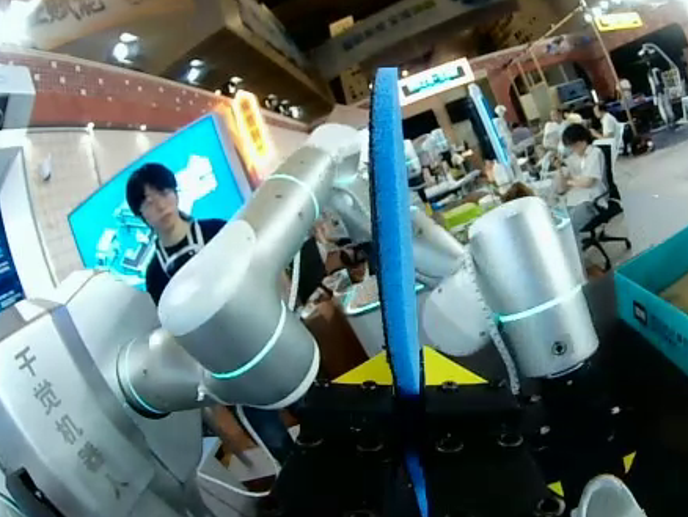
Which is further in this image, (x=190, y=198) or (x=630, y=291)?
(x=190, y=198)

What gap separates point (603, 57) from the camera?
12.845 ft

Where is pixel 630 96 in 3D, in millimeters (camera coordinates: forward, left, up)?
(3899, -5279, 3025)

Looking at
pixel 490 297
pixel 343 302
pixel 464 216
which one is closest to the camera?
pixel 490 297

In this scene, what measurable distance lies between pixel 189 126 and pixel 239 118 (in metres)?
3.982

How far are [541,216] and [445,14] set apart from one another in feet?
21.830

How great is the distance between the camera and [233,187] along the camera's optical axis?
1.350 m

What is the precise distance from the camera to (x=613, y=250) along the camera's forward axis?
2065 millimetres

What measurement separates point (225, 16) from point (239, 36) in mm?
402

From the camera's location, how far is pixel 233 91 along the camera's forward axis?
187.44 inches

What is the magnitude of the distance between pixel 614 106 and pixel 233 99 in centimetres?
685.2

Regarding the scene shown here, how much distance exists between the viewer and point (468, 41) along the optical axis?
5.423 meters

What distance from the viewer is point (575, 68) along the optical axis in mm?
4418

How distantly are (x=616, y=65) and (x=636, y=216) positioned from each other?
4.291 meters

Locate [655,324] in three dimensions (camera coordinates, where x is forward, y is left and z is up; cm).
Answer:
(43.8, -61.5, -15.9)

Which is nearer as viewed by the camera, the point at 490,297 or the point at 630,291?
the point at 490,297

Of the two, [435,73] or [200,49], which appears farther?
[435,73]

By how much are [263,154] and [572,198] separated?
4521 millimetres

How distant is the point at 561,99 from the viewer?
483.3cm

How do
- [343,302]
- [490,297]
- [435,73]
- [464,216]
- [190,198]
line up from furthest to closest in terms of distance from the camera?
1. [435,73]
2. [464,216]
3. [343,302]
4. [190,198]
5. [490,297]

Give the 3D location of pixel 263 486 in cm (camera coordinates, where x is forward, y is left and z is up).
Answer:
(156.4, 54.2, -132.2)

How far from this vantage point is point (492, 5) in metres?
4.417

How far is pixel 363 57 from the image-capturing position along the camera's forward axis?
5.789 m
